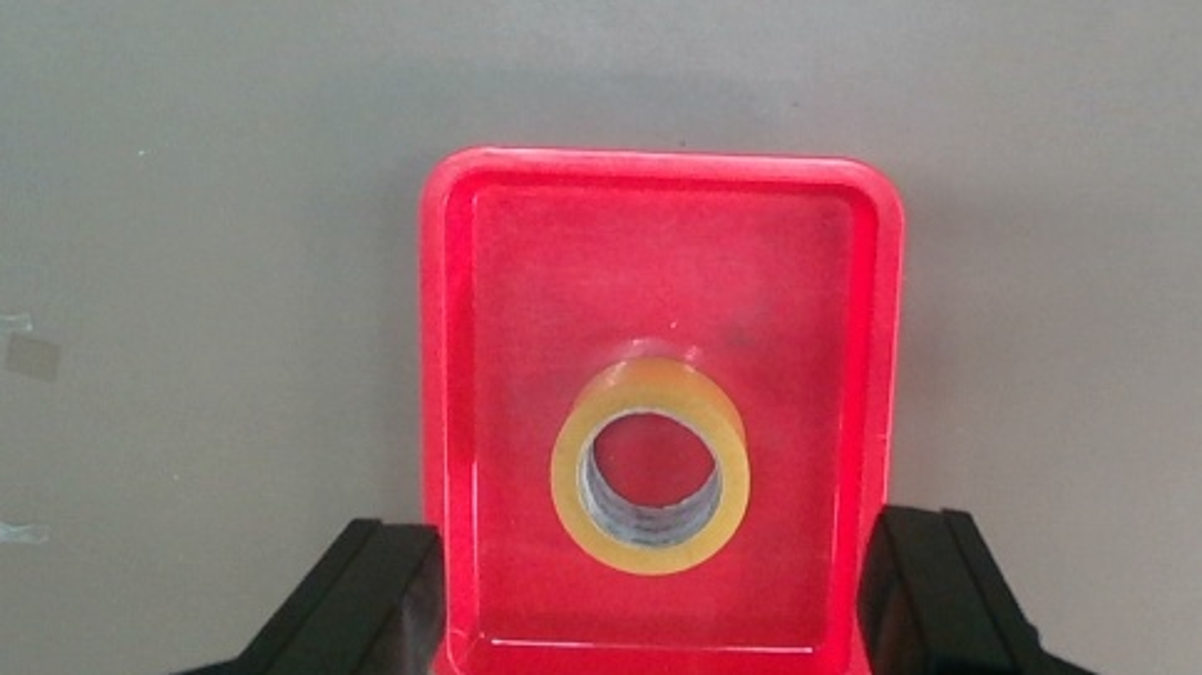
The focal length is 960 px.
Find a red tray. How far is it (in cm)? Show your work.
Location: (746, 269)
Endpoints: (424, 425), (888, 437)
Size in pixels = √((888 - 424)² + (437 - 425)²) = 464 px
Real size ≈ 26.6 cm
Distance from the camera = focal length × real size / size in pixels = 960 × 26.6 / 464 = 55.0 cm
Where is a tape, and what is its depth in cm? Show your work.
Location: (624, 534)
Endpoints: (650, 358), (650, 574)
Size in pixels = 574 - 358 = 216 px
Real size ≈ 12.1 cm
Distance from the camera = focal length × real size / size in pixels = 960 × 12.1 / 216 = 53.8 cm
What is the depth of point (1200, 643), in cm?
59.9
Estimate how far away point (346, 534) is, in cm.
19.8
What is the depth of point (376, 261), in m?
0.560
